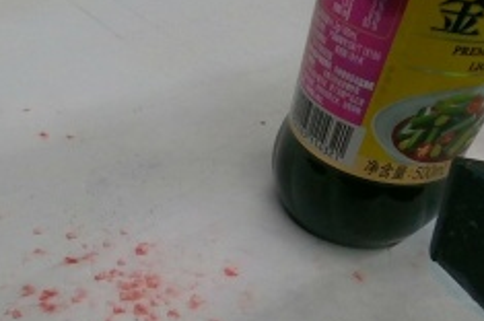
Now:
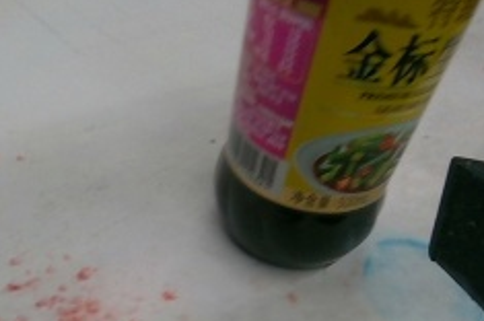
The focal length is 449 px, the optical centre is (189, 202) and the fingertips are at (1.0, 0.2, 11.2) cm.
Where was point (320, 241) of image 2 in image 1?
[389, 218]
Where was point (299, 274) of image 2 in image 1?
[364, 254]
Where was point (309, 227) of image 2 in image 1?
[380, 202]
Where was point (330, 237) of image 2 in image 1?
[400, 213]
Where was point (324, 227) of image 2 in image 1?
[395, 203]
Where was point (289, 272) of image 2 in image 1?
[353, 251]
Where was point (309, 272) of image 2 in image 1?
[374, 252]
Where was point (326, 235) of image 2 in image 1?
[396, 211]
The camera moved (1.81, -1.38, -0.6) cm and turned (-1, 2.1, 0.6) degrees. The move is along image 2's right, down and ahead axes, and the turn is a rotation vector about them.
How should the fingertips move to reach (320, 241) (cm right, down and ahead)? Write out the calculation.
In image 1: (389, 218)
Lens distortion: small
With the camera's turn undone = (389, 218) rotated by (1, -2.1, -0.6) degrees = (370, 208)
Shift in x = 370 - 320 = 50 px
Pixels from centre = 370 - 189 = 181 px
Depth = (focal length * move right - pixels from centre * move ahead) / shift = (449 * 1.81 - 181 * (-0.6)) / 50 = (812.69 - (-108.6)) / 50 = 921.29 / 50 = 18.4 cm
Right of the camera = (x - centre x) * depth / focal length = (320 - 189) * 18.4 / 449 = 5.4 cm
Down from the camera = (y - centre y) * depth / focal length = (241 - 202) * 18.4 / 449 = 1.6 cm
Offset = (right, down, depth) - fingertips = (5.4, 1.6, 18.4) - (1.0, 0.2, 11.2) = (4.4, 1.4, 7.2) cm
Between the fingers? no
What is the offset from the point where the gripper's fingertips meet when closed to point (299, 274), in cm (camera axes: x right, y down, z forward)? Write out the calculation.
In image 1: (364, 254)
Lens distortion: small
With the camera's turn undone = (364, 254) rotated by (1, -2.1, -0.6) degrees = (345, 244)
Shift in x = 345 - 299 = 46 px
Pixels from centre = 345 - 189 = 156 px
Depth = (focal length * move right - pixels from centre * move ahead) / shift = (449 * 1.81 - 156 * (-0.6)) / 46 = (812.69 - (-93.6)) / 46 = 906.29 / 46 = 19.7 cm
Right of the camera = (x - centre x) * depth / focal length = (299 - 189) * 19.7 / 449 = 4.8 cm
Down from the camera = (y - centre y) * depth / focal length = (274 - 202) * 19.7 / 449 = 3.2 cm
Offset = (right, down, depth) - fingertips = (4.8, 3.2, 19.7) - (1.0, 0.2, 11.2) = (3.8, 3.0, 8.5) cm
Between the fingers? no
